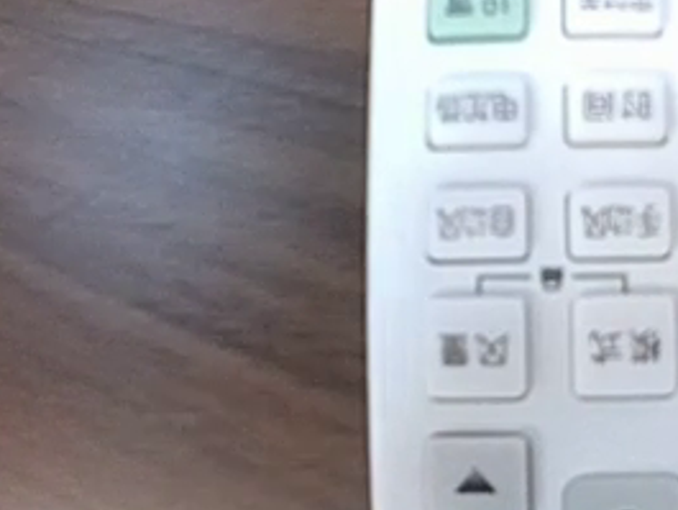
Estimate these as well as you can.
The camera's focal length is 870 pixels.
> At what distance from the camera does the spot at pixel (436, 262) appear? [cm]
Approximately 8.1 cm.
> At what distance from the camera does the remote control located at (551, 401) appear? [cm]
Approximately 7.7 cm.
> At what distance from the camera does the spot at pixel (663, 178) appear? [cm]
Approximately 7.7 cm.
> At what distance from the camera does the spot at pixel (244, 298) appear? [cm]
Approximately 11.7 cm.
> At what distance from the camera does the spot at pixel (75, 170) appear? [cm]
Approximately 12.8 cm.
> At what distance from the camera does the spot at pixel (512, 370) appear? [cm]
Approximately 7.8 cm.
